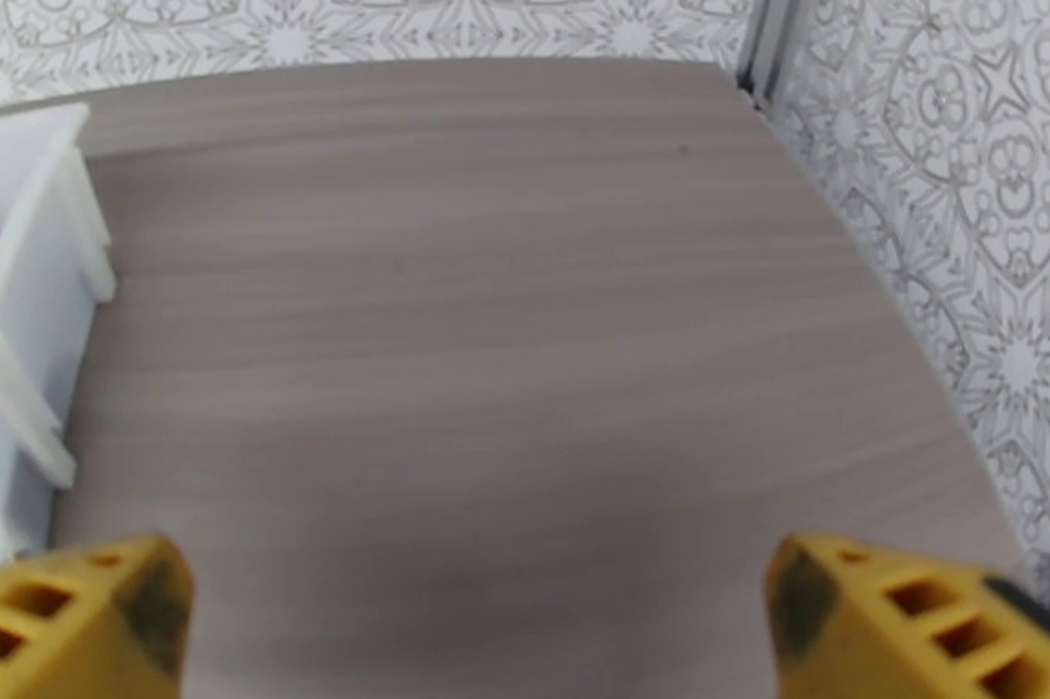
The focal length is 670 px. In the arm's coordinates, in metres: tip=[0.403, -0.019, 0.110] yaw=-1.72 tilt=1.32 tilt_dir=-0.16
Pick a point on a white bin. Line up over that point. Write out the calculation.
White bin: pixel (15, 173)
Where the gripper would land: (487, 694)
Error right in the picture: about -0.203 m
Error up in the picture: about 0.157 m
Picture right, in the arm's axes = (cos(yaw), sin(yaw)) = (cos(-1.72), sin(-1.72)) = (-0.149, -0.989)
Picture up, in the arm's axes = (-sin(yaw), cos(yaw)) = (0.989, -0.149)
Move = error right * picture right + error up * picture up = -0.203 * (-0.149, -0.989) + 0.157 * (0.989, -0.149) = (0.186, 0.177) m
Target = tip + move = (0.403, -0.019) + (0.186, 0.177) = (0.589, 0.158) m
Length of the move = sqrt(0.186^2 + 0.177^2) = 0.257 m
Lined up before the move (within 0.02 m)? 0.257 >= 0.02, so no
